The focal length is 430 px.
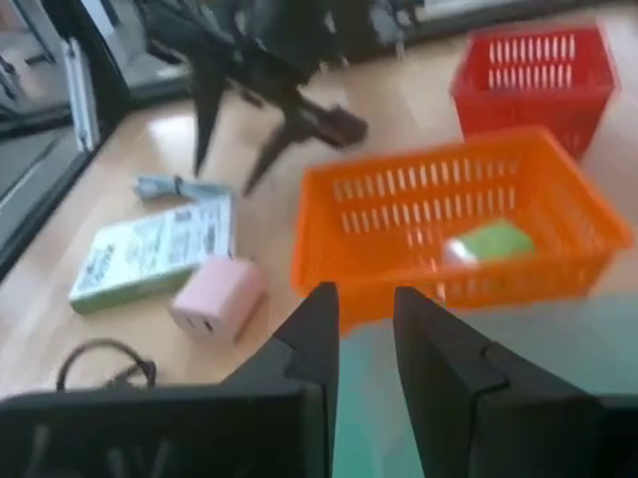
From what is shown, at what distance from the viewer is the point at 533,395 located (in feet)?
0.19

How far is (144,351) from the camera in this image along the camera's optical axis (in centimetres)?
27.0

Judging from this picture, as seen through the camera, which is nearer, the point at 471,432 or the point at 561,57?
the point at 471,432

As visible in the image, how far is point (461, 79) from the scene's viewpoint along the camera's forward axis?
35.1cm

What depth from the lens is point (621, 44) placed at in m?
0.47

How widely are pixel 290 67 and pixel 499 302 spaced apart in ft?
0.75

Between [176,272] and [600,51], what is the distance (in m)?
0.38

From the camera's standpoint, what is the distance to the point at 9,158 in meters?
0.60

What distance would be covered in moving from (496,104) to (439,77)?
0.21 metres

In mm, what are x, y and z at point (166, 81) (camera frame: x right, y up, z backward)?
(-228, 237, -659)

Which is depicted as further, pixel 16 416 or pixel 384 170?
pixel 384 170

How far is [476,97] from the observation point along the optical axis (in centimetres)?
31.1

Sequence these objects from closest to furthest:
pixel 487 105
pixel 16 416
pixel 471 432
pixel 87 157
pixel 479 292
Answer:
1. pixel 16 416
2. pixel 471 432
3. pixel 479 292
4. pixel 487 105
5. pixel 87 157

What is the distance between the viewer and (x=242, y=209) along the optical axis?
1.219 ft

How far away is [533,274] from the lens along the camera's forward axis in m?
0.19

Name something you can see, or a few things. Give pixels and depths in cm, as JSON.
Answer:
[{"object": "green cube", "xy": [489, 242], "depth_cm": 22.7}]

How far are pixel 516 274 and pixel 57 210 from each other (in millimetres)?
440

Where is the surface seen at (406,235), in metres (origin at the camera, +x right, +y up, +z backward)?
(0.060, 0.002, -0.293)
